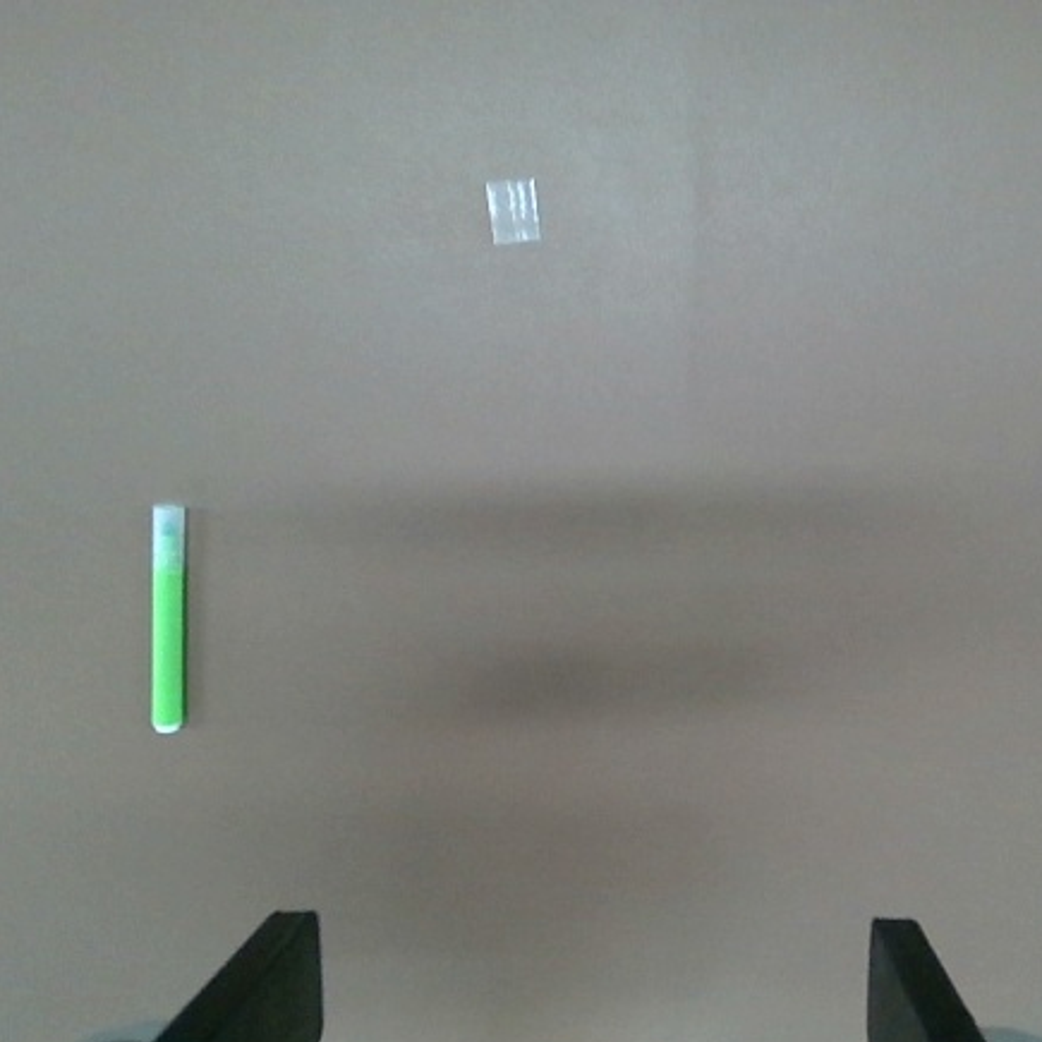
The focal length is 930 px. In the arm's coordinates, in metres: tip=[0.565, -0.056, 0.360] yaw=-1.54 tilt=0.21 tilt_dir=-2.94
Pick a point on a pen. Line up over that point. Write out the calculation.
Pen: at (168, 631)
Spot straight below the gripper: (612, 505)
Gap right in the image: about -0.252 m
Gap up in the image: about -0.066 m
Image right, in the arm's axes = (cos(yaw), sin(yaw)) = (cos(-1.54), sin(-1.54)) = (0.031, -1.000)
Image up, in the arm's axes = (-sin(yaw), cos(yaw)) = (1.000, 0.031)
Move = gap right * image right + gap up * image up = -0.252 * (0.031, -1.000) + (-0.066) * (1.000, 0.031) = (-0.074, 0.250) m
Goal = tip + move = (0.565, -0.056) + (-0.074, 0.250) = (0.491, 0.194) m
Distance to move = sqrt((-0.074)^2 + 0.250^2) = 0.261 m
Lined up to begin with (within 0.02 m)? 0.261 >= 0.02, so no
